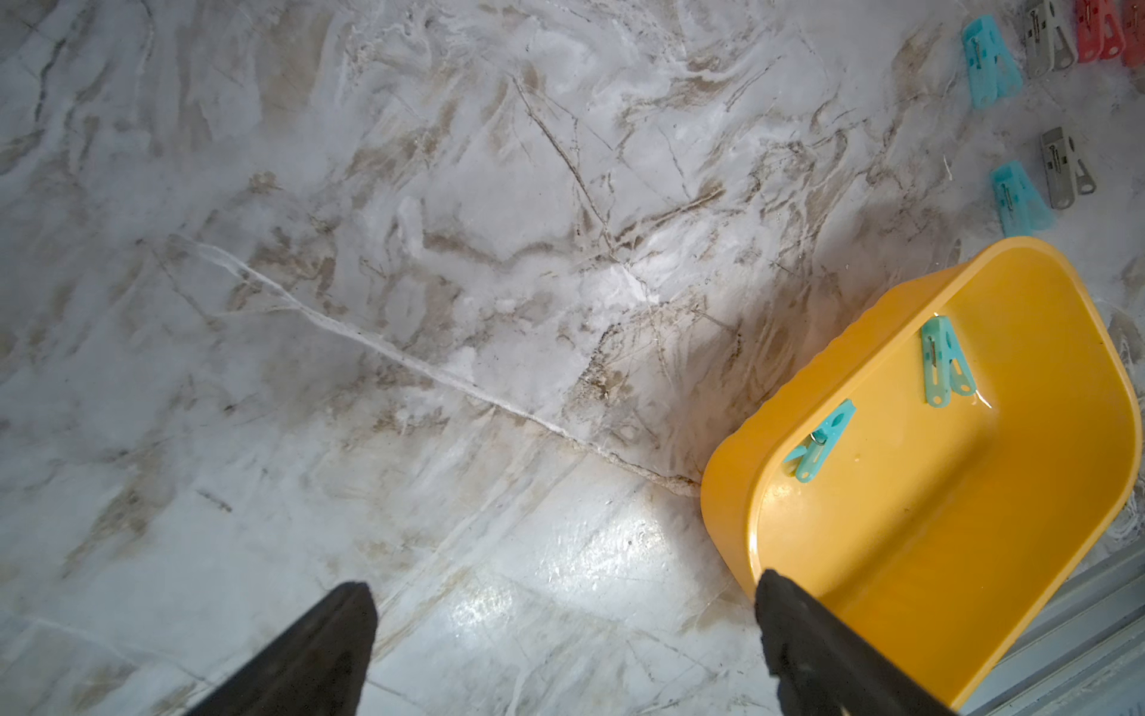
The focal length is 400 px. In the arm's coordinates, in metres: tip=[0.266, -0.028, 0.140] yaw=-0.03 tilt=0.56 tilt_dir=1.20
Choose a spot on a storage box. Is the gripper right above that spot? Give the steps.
Storage box: at (929, 527)
Spot straight below the gripper: (519, 481)
Gap right in the picture ≈ 0.281 m
Gap up in the picture ≈ -0.041 m
Picture right, in the arm's axes = (cos(yaw), sin(yaw)) = (cos(-0.03), sin(-0.03)) = (1.000, -0.030)
Picture up, in the arm's axes = (-sin(yaw), cos(yaw)) = (0.030, 1.000)
Move = gap right * picture right + gap up * picture up = 0.281 * (1.000, -0.030) + (-0.041) * (0.030, 1.000) = (0.280, -0.049) m
Target = tip + move = (0.266, -0.028) + (0.280, -0.049) = (0.546, -0.077) m
Length of the move = sqrt(0.280^2 + (-0.049)^2) = 0.284 m
Lined up (within 0.02 m)? 0.284 >= 0.02, so no
